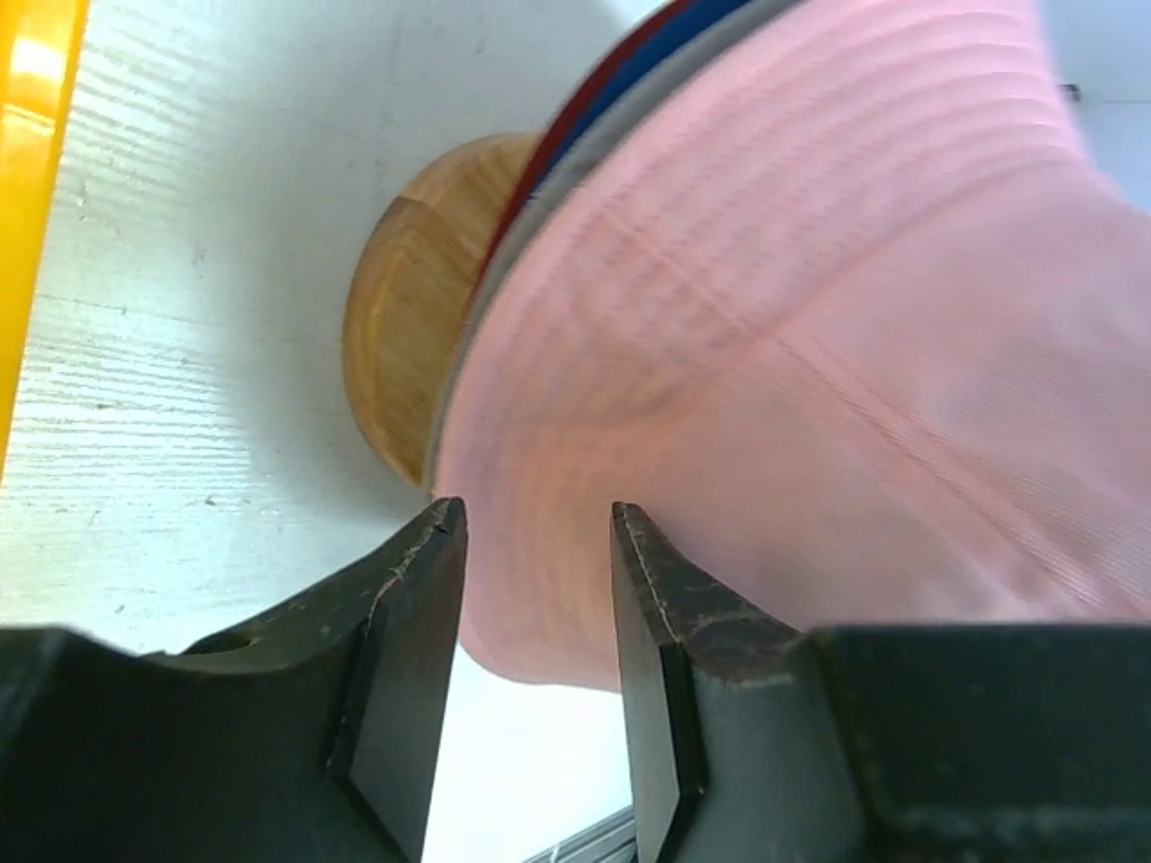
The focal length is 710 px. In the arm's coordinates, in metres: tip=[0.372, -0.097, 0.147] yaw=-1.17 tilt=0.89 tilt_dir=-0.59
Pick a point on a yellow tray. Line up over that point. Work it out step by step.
Yellow tray: pixel (42, 31)
Going straight down, the gripper lands at: (433, 461)
Gap right in the picture ≈ -0.051 m
Gap up in the picture ≈ 0.091 m
Picture right, in the arm's axes = (cos(yaw), sin(yaw)) = (cos(-1.17), sin(-1.17)) = (0.390, -0.921)
Picture up, in the arm's axes = (-sin(yaw), cos(yaw)) = (0.921, 0.390)
Move = gap right × picture right + gap up × picture up = -0.051 × (0.390, -0.921) + 0.091 × (0.921, 0.390) = (0.064, 0.082) m
Goal = tip + move = (0.372, -0.097) + (0.064, 0.082) = (0.436, -0.015) m
Length of the move = √(0.064² + 0.082²) = 0.104 m
Lined up before the move (within 0.02 m)? 0.104 ≥ 0.02, so no
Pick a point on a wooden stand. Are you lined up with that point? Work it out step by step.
Wooden stand: pixel (414, 286)
Going straight down, the gripper lands at: (433, 461)
Gap right in the picture ≈ 0.046 m (measured in the arm's xy plane; from this camera angle, the point appears left of the landing spot)
Gap up in the picture ≈ 0.024 m
Picture right, in the arm's axes = (cos(yaw), sin(yaw)) = (cos(-1.17), sin(-1.17)) = (0.390, -0.921)
Picture up, in the arm's axes = (-sin(yaw), cos(yaw)) = (0.921, 0.390)
Move = gap right × picture right + gap up × picture up = 0.046 × (0.390, -0.921) + 0.024 × (0.921, 0.390) = (0.040, -0.033) m
Goal = tip + move = (0.372, -0.097) + (0.040, -0.033) = (0.412, -0.130) m
Length of the move = √(0.040² + (-0.033)²) = 0.052 m
Lined up (within 0.02 m)? 0.052 ≥ 0.02, so no
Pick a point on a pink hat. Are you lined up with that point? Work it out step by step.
Pink hat: pixel (833, 322)
Going straight down, the gripper lands at: (433, 461)
Gap right in the picture ≈ 0.045 m
Gap up in the picture ≈ 0.040 m
Picture right, in the arm's axes = (cos(yaw), sin(yaw)) = (cos(-1.17), sin(-1.17)) = (0.390, -0.921)
Picture up, in the arm's axes = (-sin(yaw), cos(yaw)) = (0.921, 0.390)
Move = gap right × picture right + gap up × picture up = 0.045 × (0.390, -0.921) + 0.040 × (0.921, 0.390) = (0.054, -0.026) m
Goal = tip + move = (0.372, -0.097) + (0.054, -0.026) = (0.426, -0.123) m
Length of the move = √(0.054² + (-0.026)²) = 0.060 m
Lined up (within 0.02 m)? 0.060 ≥ 0.02, so no
